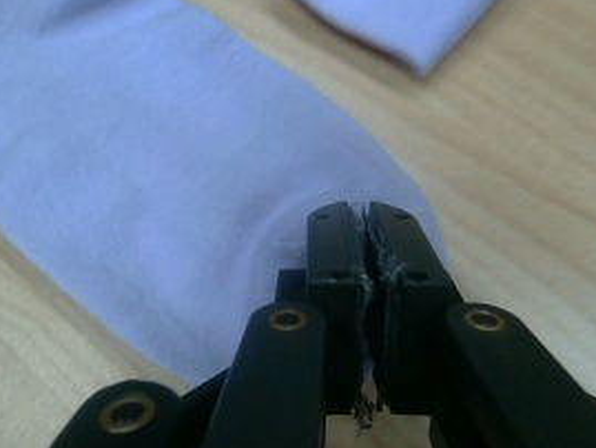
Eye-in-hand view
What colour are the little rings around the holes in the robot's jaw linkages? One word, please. Gold
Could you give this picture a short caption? Robot gripper over fabric
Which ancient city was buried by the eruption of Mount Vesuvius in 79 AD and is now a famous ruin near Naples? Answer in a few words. Pompeii
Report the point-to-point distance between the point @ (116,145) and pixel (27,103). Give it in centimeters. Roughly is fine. ~4 centimeters
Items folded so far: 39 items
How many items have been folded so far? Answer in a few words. 39 items
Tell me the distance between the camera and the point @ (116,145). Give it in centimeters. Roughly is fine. ~11 centimeters
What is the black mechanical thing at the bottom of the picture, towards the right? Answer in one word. Gripper
